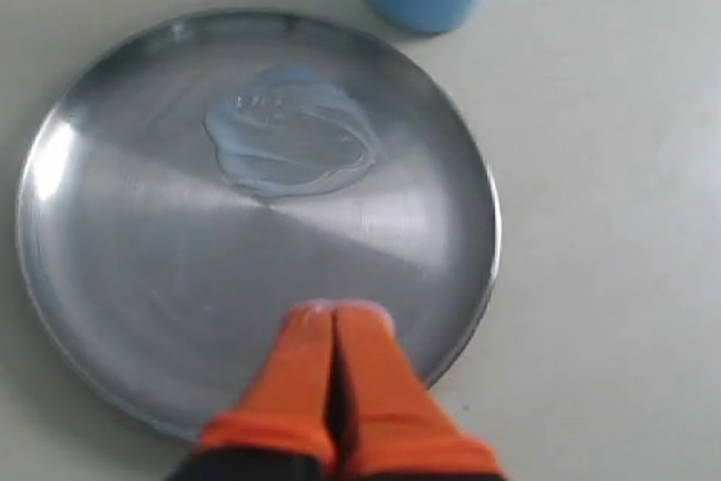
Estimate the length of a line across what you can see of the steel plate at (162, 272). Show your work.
Real size ≈ 25.5 cm
Opposite edges: (22, 266), (480, 158)
Apparent size = √((480 − 22)² + (266 − 158)²) = 471 px
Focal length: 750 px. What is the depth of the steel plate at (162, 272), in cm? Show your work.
Distance from the camera = focal length × real size ÷ apparent size = 750 × 25.5 ÷ 471 = 40.6 cm
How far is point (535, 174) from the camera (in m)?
0.46
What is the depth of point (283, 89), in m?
0.46
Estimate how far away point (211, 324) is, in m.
0.38
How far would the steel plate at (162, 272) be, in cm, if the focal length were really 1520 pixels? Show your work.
Distance from the camera = focal length × real size ÷ apparent size = 1520 × 25.5 ÷ 471 = 82.3 cm
